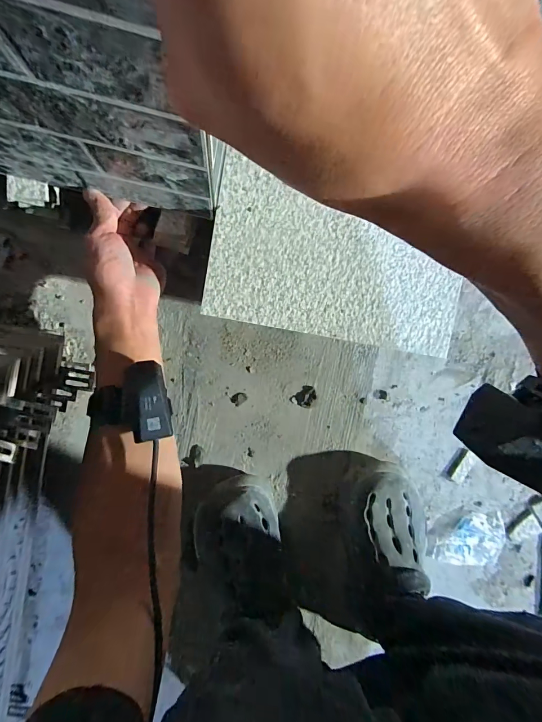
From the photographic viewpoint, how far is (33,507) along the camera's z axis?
0.42 metres

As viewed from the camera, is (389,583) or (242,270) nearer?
(242,270)

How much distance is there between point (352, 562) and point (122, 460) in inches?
13.77

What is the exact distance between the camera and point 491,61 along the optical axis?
0.07 metres

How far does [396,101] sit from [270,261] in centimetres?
31.1

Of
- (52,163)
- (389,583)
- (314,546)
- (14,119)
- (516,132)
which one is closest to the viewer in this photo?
(516,132)

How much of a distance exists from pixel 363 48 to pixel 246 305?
0.32m

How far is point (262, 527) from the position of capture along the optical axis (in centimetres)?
45.1

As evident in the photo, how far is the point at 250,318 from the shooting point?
0.38m

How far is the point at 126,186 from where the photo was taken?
0.34 meters

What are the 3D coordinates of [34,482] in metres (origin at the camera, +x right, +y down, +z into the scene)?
(-0.289, 0.149, 0.416)

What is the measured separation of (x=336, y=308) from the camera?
0.39m

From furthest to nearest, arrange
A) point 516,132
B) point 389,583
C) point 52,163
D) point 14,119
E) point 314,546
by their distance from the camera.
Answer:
point 314,546, point 389,583, point 52,163, point 14,119, point 516,132

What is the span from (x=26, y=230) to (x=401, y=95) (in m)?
0.51

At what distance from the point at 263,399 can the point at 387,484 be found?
0.674 ft

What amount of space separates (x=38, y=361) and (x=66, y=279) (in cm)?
13.5

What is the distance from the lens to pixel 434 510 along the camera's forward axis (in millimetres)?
538

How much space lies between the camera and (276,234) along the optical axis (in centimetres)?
37.2

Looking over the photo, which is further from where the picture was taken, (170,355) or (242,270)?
(170,355)

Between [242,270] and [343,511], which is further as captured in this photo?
[343,511]

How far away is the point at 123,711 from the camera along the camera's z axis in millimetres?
205

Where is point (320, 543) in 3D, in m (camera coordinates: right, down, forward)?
(0.071, 0.262, 0.489)

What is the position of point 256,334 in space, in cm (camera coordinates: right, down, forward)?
(-2.0, -3.7, 48.1)
